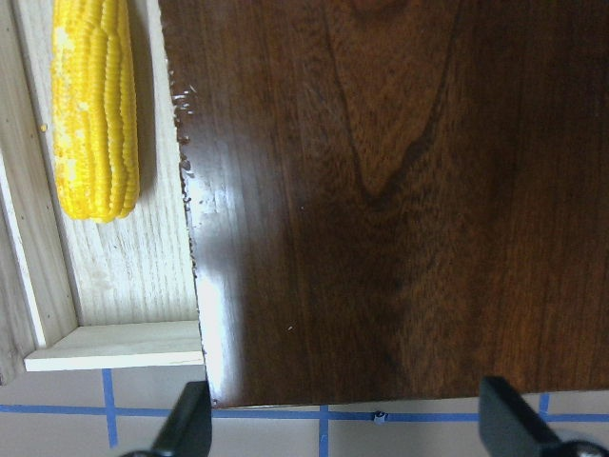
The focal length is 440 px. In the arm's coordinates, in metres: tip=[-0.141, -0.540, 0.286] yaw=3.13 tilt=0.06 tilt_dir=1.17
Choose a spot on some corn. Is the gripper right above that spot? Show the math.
Corn: at (91, 67)
Going straight down, the gripper lands at: (334, 310)
Gap right in the picture: about -0.143 m
Gap up in the picture: about 0.138 m
Picture right, in the arm's axes = (cos(yaw), sin(yaw)) = (cos(3.13), sin(3.13)) = (-1.000, 0.012)
Picture up, in the arm's axes = (-sin(yaw), cos(yaw)) = (-0.012, -1.000)
Move = gap right * picture right + gap up * picture up = -0.143 * (-1.000, 0.012) + 0.138 * (-0.012, -1.000) = (0.141, -0.140) m
Goal = tip + move = (-0.141, -0.540) + (0.141, -0.140) = (0.000, -0.680) m
Length of the move = sqrt(0.141^2 + (-0.140)^2) = 0.199 m
Lined up (within 0.02 m)? 0.199 >= 0.02, so no
